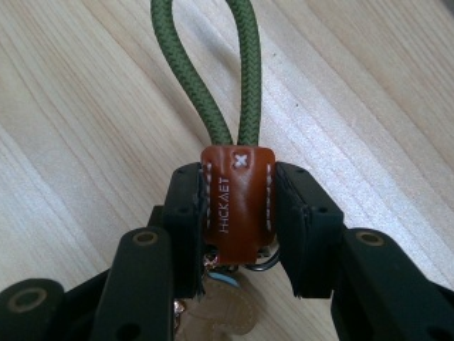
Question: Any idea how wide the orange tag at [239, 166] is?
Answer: 1.8 cm

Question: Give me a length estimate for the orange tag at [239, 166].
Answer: around 3.1 cm

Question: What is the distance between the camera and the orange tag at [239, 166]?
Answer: About 8.3 cm from the camera.

